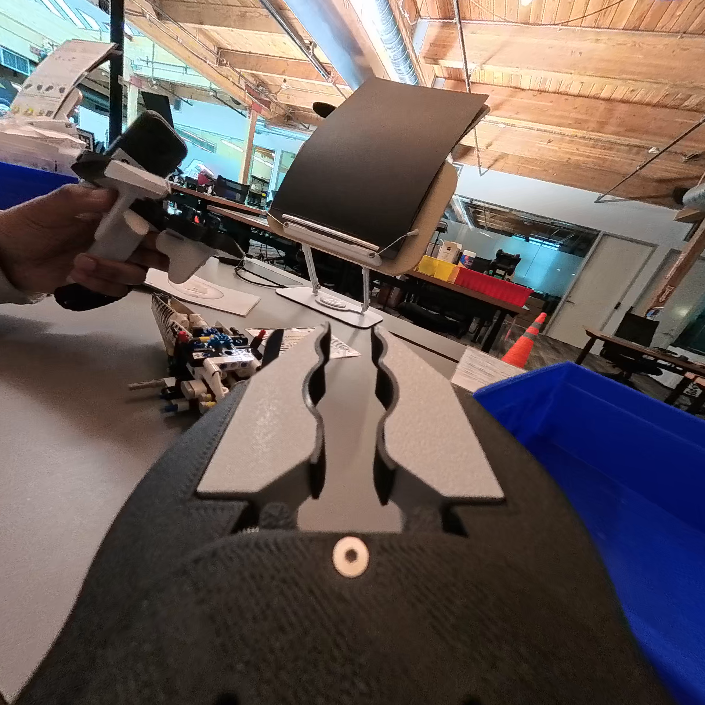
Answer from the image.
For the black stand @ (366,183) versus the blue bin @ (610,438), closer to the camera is the blue bin.
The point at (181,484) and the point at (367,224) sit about 55 cm from each other.
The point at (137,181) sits 20 cm from the camera.
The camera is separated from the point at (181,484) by 6 cm.
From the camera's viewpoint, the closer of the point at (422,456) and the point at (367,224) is the point at (422,456).
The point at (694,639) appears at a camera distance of 19 cm.
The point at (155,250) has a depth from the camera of 30 cm.
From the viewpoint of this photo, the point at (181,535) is 6 cm away.
